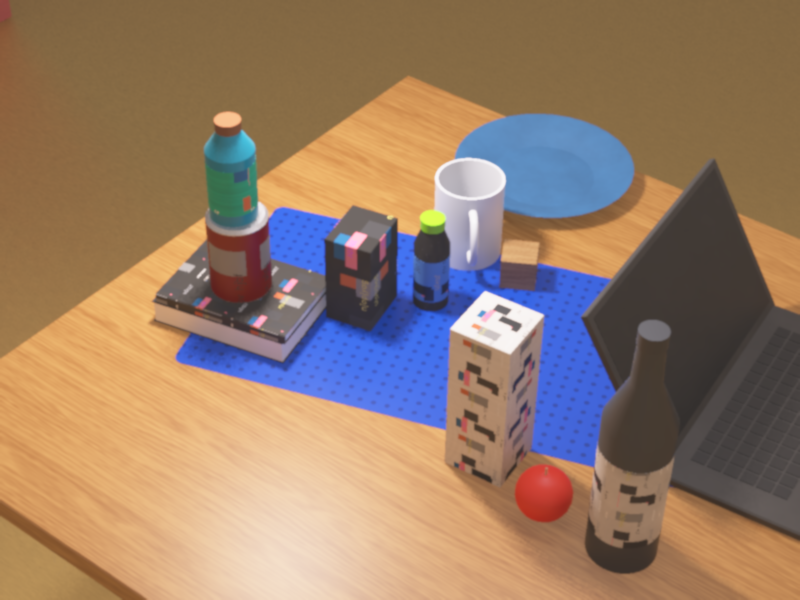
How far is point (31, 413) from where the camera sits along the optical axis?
176.5 centimetres

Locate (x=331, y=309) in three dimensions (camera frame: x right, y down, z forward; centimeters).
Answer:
(-8.3, 1.2, 188.4)

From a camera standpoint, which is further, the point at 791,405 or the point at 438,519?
the point at 791,405

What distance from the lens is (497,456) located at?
1.656 meters

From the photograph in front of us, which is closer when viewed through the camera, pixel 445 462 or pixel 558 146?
pixel 445 462

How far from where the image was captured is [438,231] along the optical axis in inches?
72.37

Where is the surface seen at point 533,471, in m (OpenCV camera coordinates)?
(0.141, 0.181, 1.629)

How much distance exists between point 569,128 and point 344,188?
0.339 meters

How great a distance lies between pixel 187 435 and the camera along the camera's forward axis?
1.741m

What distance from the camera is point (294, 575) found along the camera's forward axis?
1.589m

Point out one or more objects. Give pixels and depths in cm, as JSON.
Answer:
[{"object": "box", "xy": [361, 267], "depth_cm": 181.8}, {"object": "plate", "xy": [552, 163], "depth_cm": 214.6}]

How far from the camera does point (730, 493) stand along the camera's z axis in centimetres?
166.5

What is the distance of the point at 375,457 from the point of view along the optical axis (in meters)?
1.718

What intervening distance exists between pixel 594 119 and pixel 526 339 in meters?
1.973

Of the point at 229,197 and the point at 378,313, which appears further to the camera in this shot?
the point at 378,313

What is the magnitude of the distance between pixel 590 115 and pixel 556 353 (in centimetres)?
172.7

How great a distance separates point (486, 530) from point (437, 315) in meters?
0.350

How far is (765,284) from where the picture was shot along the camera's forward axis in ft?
6.216
